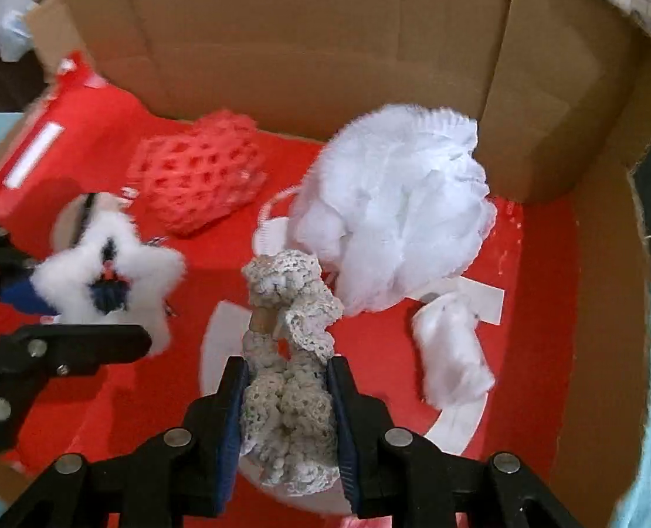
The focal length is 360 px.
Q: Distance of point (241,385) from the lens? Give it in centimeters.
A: 10.3
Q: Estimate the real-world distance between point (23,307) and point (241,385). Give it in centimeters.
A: 9.6
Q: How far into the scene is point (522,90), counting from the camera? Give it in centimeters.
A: 13.8
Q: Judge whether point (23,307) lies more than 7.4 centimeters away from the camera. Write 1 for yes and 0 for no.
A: 1
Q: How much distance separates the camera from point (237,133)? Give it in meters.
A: 0.171
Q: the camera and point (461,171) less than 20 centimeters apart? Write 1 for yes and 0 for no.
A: 1
